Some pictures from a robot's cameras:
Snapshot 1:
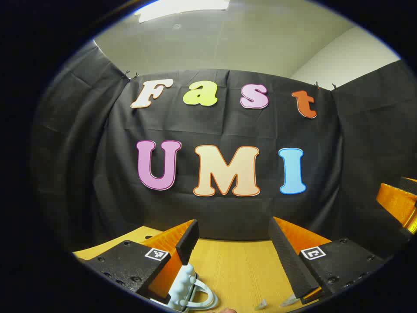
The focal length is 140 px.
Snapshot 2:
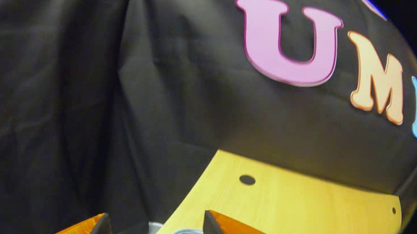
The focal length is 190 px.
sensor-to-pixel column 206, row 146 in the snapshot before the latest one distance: 74 centimeters.
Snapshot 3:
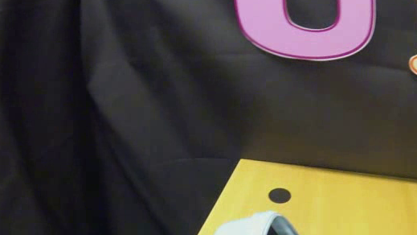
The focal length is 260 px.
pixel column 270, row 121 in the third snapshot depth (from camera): 63 centimeters.
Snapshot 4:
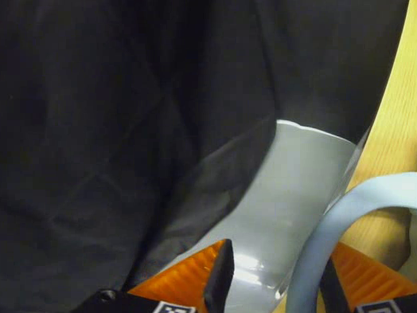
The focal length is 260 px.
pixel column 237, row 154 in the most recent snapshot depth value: 79 centimeters.
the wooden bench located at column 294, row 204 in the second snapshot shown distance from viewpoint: 44 centimeters.
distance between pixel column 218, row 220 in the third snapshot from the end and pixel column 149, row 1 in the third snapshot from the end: 72 centimeters.
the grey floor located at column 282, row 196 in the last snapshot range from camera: 83 centimeters.
